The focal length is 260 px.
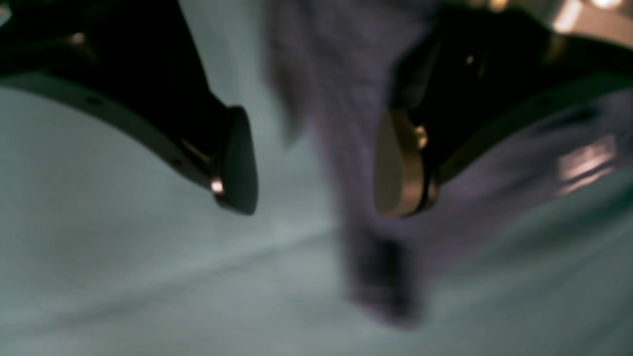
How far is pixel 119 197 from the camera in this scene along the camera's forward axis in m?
0.15

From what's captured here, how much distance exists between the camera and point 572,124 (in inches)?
8.06

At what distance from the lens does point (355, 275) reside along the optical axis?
18.3 centimetres

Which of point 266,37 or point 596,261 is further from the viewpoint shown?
point 596,261

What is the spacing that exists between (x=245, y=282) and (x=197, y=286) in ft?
0.09

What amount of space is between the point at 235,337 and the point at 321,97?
162 mm

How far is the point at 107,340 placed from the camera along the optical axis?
150mm

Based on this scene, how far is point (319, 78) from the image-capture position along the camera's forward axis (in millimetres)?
167

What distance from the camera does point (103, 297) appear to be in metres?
0.15

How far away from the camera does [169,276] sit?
156 mm

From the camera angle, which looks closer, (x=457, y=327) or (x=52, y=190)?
(x=52, y=190)

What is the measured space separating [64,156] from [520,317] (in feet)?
1.12

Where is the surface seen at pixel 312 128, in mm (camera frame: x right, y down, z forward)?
(-3, -32, 169)

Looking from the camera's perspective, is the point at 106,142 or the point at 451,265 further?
the point at 451,265

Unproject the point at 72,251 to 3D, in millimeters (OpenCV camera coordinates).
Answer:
(-133, 40, 144)

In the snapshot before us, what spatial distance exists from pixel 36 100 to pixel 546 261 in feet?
1.20

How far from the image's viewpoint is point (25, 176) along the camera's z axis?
0.14 meters

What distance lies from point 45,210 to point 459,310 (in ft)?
0.91

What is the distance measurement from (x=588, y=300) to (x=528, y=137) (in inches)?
7.06

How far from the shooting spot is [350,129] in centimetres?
17.3

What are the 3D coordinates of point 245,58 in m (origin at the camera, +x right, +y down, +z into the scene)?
(-0.042, -0.071, 0.157)
